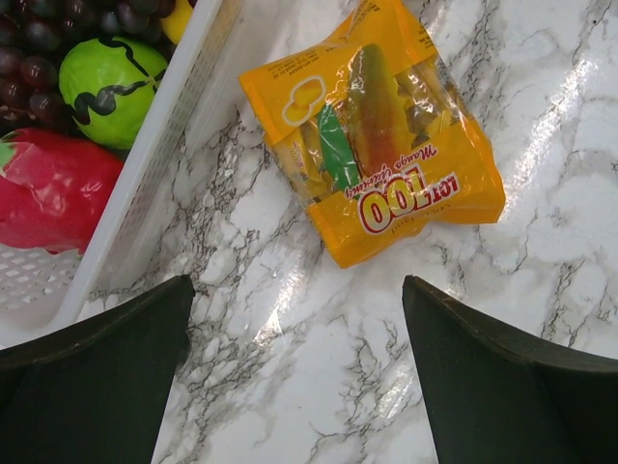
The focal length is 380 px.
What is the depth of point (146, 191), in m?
0.302
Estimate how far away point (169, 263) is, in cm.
34.2
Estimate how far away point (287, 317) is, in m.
0.333
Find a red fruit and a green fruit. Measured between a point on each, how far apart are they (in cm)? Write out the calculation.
Red fruit: pixel (48, 188), depth ≈ 25.2 cm
Green fruit: pixel (111, 87), depth ≈ 24.8 cm
Gap in the image plane ≈ 8.0 cm
Depth gap = 25.2 - 24.8 = 0.4 cm
Total distance = √(gap in the image plane² + depth gap²) = √(8.0² + 0.4²) = 8.0 cm
